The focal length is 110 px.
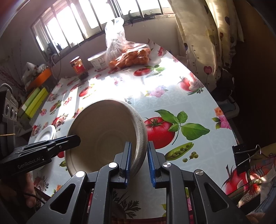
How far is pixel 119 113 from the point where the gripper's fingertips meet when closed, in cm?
5.9

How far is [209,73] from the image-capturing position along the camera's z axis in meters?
0.37

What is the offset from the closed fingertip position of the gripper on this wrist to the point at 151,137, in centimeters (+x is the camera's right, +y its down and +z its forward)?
(2.3, -0.1, 5.6)

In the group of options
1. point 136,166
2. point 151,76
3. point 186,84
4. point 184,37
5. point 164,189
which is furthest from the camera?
point 184,37

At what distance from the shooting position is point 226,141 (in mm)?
130

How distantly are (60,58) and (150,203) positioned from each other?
997 millimetres

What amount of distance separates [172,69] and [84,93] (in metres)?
0.34

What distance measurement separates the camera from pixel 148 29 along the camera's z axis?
508 mm

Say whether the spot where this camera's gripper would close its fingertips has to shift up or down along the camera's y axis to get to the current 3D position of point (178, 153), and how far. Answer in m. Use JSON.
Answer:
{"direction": "down", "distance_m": 0.020}

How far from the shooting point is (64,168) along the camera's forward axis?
0.19m

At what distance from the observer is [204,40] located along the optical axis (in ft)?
0.95

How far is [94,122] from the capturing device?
0.562ft

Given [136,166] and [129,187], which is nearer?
[136,166]

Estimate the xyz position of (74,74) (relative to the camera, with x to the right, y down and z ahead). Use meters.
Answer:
(-0.502, -0.342, 0.692)

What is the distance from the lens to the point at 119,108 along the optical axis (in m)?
0.15

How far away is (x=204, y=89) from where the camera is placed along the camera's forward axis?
0.20 m

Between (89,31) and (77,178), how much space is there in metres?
0.89

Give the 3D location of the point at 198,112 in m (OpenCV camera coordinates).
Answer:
(0.120, -0.009, 0.185)

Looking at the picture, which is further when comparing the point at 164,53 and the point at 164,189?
the point at 164,53

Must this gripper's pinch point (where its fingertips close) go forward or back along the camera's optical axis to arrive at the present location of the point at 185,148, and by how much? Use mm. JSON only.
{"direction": "forward", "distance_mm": 23}

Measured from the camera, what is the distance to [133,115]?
123 mm

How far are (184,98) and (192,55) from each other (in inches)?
12.65

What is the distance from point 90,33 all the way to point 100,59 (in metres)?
0.36

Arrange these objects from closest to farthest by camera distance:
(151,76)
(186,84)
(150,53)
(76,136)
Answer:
(76,136)
(186,84)
(151,76)
(150,53)

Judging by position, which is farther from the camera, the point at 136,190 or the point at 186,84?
the point at 186,84

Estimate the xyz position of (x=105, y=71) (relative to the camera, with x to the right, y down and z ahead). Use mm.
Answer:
(-160, -232, 484)

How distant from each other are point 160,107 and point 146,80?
127 millimetres
